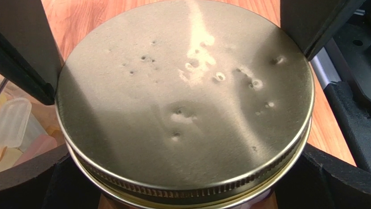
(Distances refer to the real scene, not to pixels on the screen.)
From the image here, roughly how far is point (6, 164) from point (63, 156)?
0.053 metres

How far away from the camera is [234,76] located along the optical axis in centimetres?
8.7

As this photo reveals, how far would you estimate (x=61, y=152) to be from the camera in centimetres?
10.6

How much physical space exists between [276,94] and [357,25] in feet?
0.489

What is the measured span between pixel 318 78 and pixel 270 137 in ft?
0.391

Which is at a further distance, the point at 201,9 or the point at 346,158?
the point at 346,158

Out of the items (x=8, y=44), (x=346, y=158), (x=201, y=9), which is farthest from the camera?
(x=346, y=158)

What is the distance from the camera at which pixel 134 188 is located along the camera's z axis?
72mm

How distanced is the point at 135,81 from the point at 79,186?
49 millimetres

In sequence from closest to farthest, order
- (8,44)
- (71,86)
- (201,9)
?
(8,44)
(71,86)
(201,9)

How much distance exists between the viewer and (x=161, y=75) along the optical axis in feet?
0.292

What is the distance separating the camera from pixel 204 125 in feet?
0.256

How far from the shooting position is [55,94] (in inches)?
3.54

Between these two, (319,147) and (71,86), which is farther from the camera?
(319,147)

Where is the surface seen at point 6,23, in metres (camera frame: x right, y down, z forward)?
(-0.042, -0.019, 0.067)

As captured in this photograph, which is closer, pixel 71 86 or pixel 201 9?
pixel 71 86

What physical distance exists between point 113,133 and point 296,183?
0.072 meters

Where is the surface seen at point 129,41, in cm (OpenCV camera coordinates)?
(-1.9, -2.2, 10.0)

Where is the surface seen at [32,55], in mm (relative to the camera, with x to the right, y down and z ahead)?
(-42, -13, 79)

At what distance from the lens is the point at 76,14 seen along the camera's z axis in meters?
0.215

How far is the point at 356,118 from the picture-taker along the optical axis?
6.05 inches

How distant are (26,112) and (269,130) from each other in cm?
13.1

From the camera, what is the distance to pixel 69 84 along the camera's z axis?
89mm
